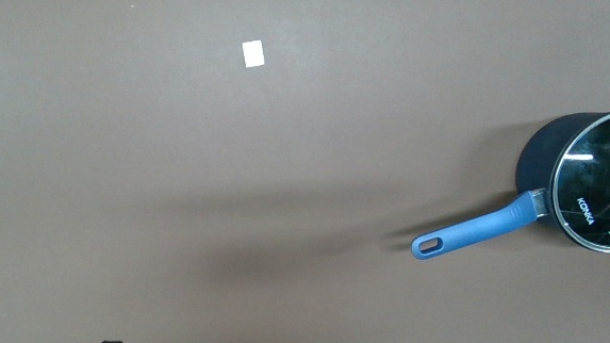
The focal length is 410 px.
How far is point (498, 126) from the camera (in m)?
0.540
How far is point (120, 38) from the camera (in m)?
0.523
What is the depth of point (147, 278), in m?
0.590
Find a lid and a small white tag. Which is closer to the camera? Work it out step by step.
Lid: at (582, 174), depth ≈ 47.2 cm
Small white tag: at (253, 54), depth ≈ 52.5 cm
Comparison: 47.2 < 52.5
Closer to the camera: lid
